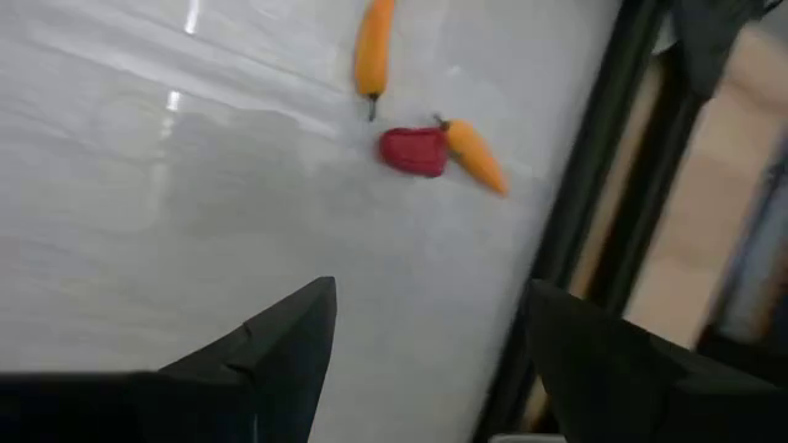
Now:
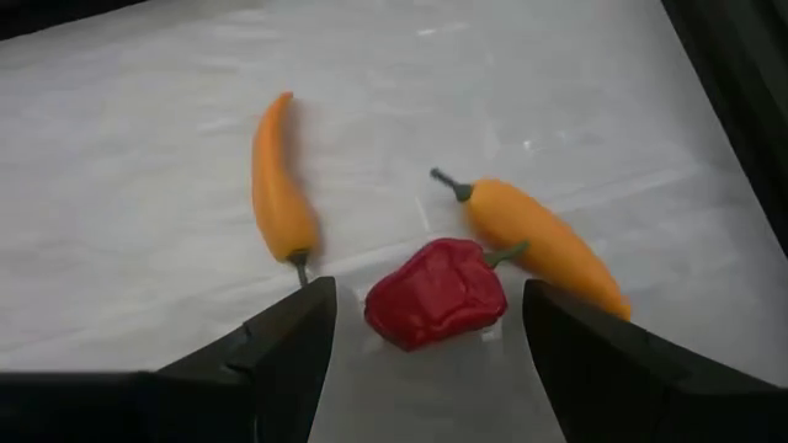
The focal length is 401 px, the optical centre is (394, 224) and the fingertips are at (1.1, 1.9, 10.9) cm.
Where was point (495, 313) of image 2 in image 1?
[438, 174]
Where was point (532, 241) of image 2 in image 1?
[466, 154]
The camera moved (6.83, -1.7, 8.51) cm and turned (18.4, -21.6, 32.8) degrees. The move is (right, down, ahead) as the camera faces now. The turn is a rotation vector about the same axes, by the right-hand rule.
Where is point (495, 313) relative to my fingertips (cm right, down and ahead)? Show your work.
Match in image 1: (438, 174)
Lens distortion: small
Without the rotation = (438, 174) rotated by (-18.4, 21.6, -32.8) degrees = (597, 236)
Shift in x = 597 − 495 = 102 px
Pixels from centre = 597 − 394 = 203 px
Depth = (focal length × move right − pixels from centre × move ahead) ÷ shift = (401 × 6.83 − 203 × 8.51) ÷ 102 = (2738.83 − 1727.53) ÷ 102 = 1011.3 ÷ 102 = 9.9 cm
Right of the camera = (x − centre x) × depth ÷ focal length = (495 − 394) × 9.9 ÷ 401 = 2.5 cm
Down from the camera = (y − centre y) × depth ÷ focal length = (313 − 224) × 9.9 ÷ 401 = 2.2 cm
Offset = (right, down, depth) − fingertips = (2.5, 2.2, 9.9) − (1.1, 1.9, 10.9) = (1.4, 0.3, -1.0) cm
Between the fingers? yes
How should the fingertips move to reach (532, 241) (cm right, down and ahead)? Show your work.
Match in image 1: (466, 154)
Lens distortion: small
Without the rotation = (466, 154) rotated by (-18.4, 21.6, -32.8) degrees = (610, 200)
Shift in x = 610 − 532 = 78 px
Pixels from centre = 610 − 394 = 216 px
Depth = (focal length × move right − pixels from centre × move ahead) ÷ shift = (401 × 6.83 − 216 × 8.51) ÷ 78 = (2738.83 − 1838.16) ÷ 78 = 900.67 ÷ 78 = 11.5 cm
Right of the camera = (x − centre x) × depth ÷ focal length = (532 − 394) × 11.5 ÷ 401 = 4.0 cm
Down from the camera = (y − centre y) × depth ÷ focal length = (241 − 224) × 11.5 ÷ 401 = 0.5 cm
Offset = (right, down, depth) − fingertips = (4.0, 0.5, 11.5) − (1.1, 1.9, 10.9) = (2.9, -1.4, 0.6) cm
Between the fingers? maybe
